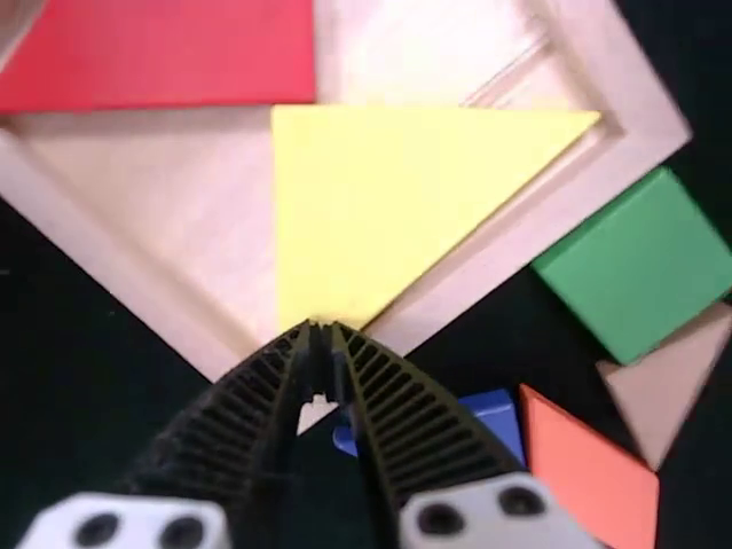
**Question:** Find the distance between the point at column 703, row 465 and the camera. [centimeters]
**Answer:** 15.5 cm

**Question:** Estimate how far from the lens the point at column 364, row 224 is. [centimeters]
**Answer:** 12.8 cm

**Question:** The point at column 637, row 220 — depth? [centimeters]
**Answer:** 12.5 cm

